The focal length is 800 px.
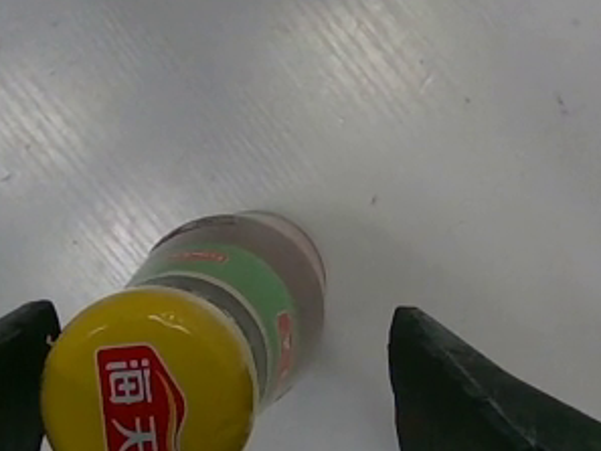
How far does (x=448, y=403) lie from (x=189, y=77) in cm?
21.9

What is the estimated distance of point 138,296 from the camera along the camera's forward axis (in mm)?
122

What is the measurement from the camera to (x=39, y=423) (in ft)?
0.44

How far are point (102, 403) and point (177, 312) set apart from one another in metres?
0.02

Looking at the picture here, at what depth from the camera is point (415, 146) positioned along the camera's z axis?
0.974ft

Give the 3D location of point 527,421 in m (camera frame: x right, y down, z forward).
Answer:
(0.026, 0.022, 0.092)

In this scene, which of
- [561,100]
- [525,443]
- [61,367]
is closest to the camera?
[525,443]

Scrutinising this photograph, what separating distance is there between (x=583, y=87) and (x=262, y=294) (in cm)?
18.5

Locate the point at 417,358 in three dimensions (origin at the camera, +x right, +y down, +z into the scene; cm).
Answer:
(1.8, 2.1, 12.5)

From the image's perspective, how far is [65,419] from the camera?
117 mm

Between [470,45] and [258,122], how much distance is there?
0.271 feet

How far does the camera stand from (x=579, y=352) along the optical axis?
0.975 ft

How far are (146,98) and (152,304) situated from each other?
0.20m

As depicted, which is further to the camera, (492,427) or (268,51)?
(268,51)

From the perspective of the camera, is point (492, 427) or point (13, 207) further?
point (13, 207)

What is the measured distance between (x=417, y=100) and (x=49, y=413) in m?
0.21

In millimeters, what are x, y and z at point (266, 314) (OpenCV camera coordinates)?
(-7, 17, 154)

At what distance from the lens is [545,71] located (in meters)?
0.29

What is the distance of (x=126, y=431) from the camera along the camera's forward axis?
11.6 centimetres

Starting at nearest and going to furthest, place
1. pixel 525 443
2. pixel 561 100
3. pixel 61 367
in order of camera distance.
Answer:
pixel 525 443 → pixel 61 367 → pixel 561 100

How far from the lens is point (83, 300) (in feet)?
1.00

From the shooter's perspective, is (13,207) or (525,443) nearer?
(525,443)

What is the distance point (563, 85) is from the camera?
11.58 inches
